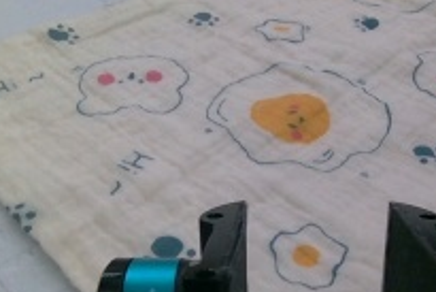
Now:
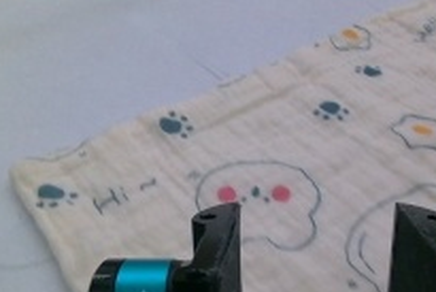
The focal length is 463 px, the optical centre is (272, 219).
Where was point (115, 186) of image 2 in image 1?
[6, 78]
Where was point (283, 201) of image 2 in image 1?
[155, 81]
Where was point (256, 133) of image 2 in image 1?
[135, 37]
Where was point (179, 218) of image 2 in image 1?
[64, 98]
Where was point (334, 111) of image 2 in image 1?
[206, 19]
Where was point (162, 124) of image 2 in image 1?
[51, 34]
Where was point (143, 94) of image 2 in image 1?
[33, 15]
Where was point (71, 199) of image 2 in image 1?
out of view
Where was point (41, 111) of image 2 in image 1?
out of view
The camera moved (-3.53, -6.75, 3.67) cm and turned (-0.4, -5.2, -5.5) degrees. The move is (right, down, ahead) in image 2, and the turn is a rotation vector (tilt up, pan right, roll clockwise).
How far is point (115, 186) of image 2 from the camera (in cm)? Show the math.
In image 1: (6, 78)
Lens distortion: small
Corrected for the turn = (6, 78) rotated by (0.4, 5.2, 5.5) degrees = (73, 59)
Disparity in y = 59 - 186 = -127 px
Pixels from centre = 59 - 219 = -160 px
Depth = (focal length * move down - pixels from centre * move ahead) / disparity = (463 * (-6.75) - (-160) * 3.67) / (-127) = (-3125.25 - (-587.2)) / (-127) = -2538.05 / (-127) = 20.0 cm
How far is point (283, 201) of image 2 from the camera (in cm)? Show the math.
In image 1: (155, 81)
Lens distortion: small
Corrected for the turn = (155, 81) rotated by (0.4, 5.2, 5.5) degrees = (212, 71)
Disparity in y = 71 - 201 = -130 px
Pixels from centre = 71 - 219 = -148 px
Depth = (focal length * move down - pixels from centre * move ahead) / disparity = (463 * (-6.75) - (-148) * 3.67) / (-130) = (-3125.25 - (-543.16)) / (-130) = -2582.09 / (-130) = 19.9 cm
